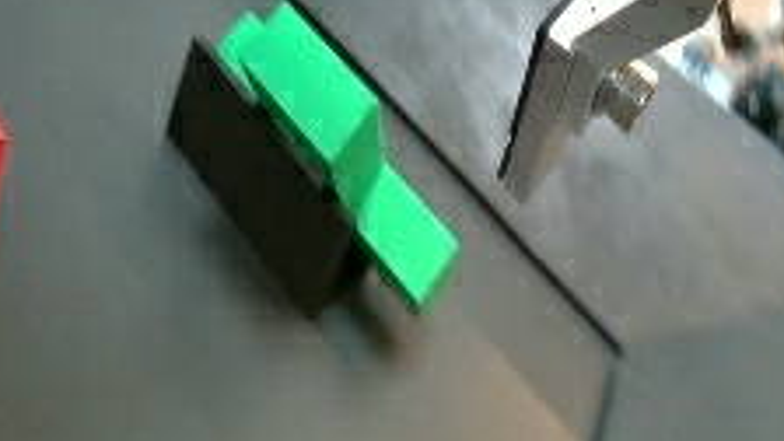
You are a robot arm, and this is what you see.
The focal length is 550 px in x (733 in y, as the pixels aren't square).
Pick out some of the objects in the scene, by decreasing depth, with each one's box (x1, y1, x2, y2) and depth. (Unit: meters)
1. green plastic block: [217, 10, 262, 91]; 0.322 m
2. green plastic block: [357, 164, 458, 315]; 0.276 m
3. green plastic block: [242, 4, 385, 214]; 0.248 m

